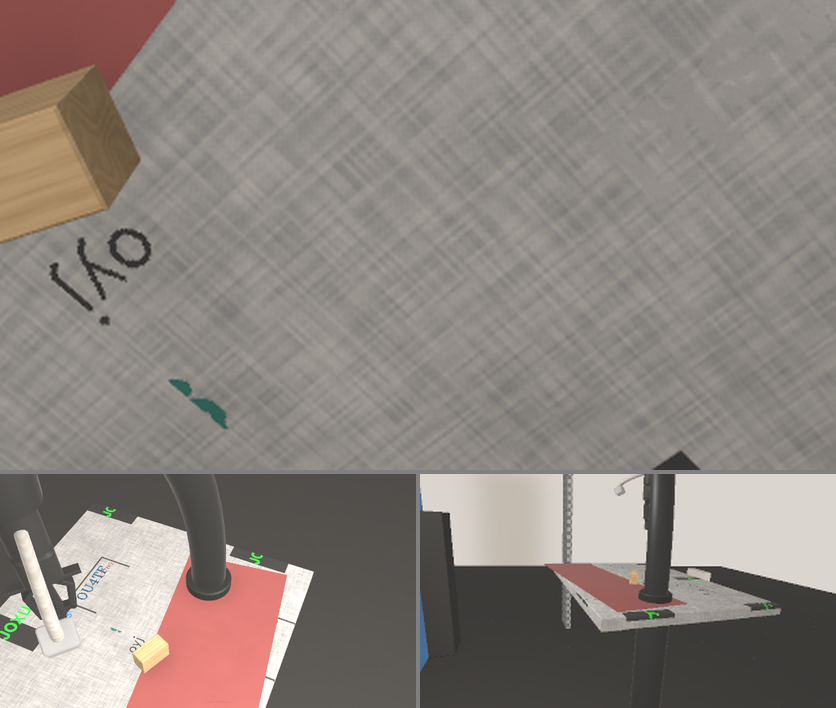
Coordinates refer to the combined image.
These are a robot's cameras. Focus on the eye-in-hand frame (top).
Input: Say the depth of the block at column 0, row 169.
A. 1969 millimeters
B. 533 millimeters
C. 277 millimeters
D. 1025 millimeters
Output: C.
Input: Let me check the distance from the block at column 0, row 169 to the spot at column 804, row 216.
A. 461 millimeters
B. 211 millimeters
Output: B.
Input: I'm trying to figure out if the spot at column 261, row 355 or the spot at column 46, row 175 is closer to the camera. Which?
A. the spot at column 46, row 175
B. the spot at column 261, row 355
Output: A.
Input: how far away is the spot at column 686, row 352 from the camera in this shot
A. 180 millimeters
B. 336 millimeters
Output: B.
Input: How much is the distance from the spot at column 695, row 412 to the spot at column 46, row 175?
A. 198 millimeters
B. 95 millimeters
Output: A.
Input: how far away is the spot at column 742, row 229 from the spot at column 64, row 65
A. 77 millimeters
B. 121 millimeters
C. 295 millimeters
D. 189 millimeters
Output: D.
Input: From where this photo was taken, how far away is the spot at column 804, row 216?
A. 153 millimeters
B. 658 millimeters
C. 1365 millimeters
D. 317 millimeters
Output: D.
